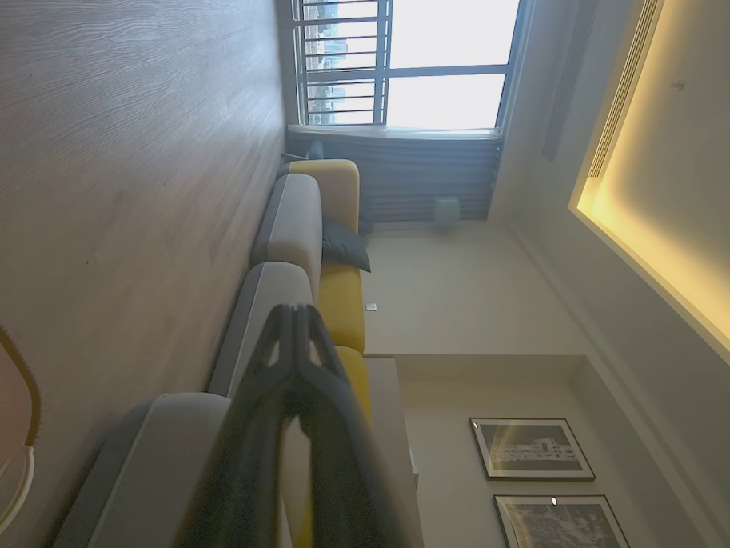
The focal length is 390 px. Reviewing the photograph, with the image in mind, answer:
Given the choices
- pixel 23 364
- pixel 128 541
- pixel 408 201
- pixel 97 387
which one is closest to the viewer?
pixel 23 364

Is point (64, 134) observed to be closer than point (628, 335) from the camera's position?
Yes

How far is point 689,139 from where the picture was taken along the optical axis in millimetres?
2336

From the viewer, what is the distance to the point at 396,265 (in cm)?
346.4

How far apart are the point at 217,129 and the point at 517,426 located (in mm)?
2473

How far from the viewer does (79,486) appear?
660 millimetres

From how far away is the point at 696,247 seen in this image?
2321 mm

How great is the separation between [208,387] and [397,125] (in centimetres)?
308.1

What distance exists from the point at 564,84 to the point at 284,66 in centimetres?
223.9

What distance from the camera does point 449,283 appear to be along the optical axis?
3.305 meters

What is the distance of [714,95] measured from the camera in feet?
7.118

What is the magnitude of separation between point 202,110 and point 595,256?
274.5 centimetres

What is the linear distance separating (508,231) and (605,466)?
2.176m

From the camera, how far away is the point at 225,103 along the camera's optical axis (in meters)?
1.642

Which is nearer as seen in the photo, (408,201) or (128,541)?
(128,541)

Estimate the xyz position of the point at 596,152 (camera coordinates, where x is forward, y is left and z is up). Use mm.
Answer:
(2866, -1556, 826)

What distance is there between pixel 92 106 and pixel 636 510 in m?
3.073

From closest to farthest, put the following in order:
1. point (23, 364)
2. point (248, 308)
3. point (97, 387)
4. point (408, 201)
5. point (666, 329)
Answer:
point (23, 364)
point (97, 387)
point (248, 308)
point (666, 329)
point (408, 201)

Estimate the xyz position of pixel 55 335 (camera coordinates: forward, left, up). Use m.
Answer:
(0.608, 0.539, -0.109)

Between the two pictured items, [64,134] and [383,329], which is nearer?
[64,134]

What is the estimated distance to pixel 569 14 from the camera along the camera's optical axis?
305.6 cm

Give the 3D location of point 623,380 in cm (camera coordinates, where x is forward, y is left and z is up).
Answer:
(267.5, -159.6, -66.5)

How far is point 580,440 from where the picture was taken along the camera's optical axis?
2.613 m
